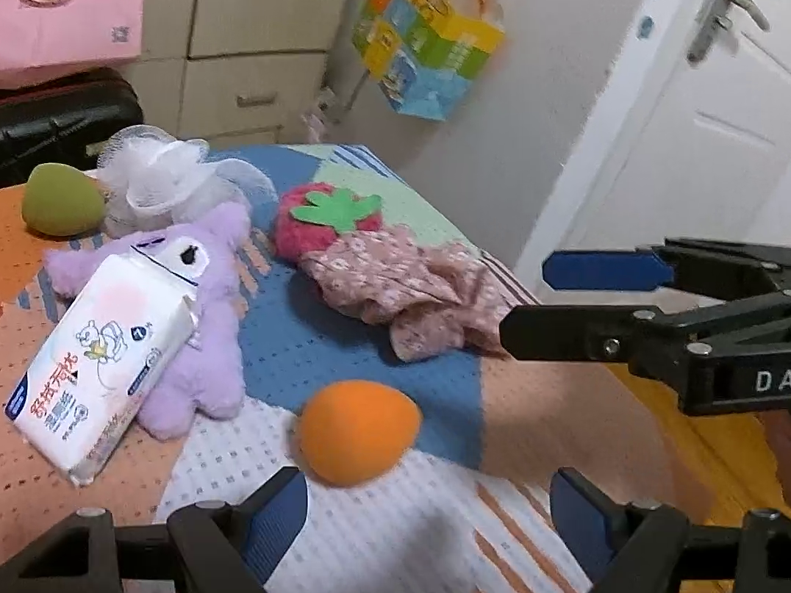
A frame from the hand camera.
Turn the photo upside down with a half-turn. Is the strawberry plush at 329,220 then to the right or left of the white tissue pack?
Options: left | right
left
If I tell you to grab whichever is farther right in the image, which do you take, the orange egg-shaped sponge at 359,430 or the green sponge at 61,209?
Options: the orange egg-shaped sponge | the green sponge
the orange egg-shaped sponge
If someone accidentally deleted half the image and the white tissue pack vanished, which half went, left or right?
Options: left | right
left
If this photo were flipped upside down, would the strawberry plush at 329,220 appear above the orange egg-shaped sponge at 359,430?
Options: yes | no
no
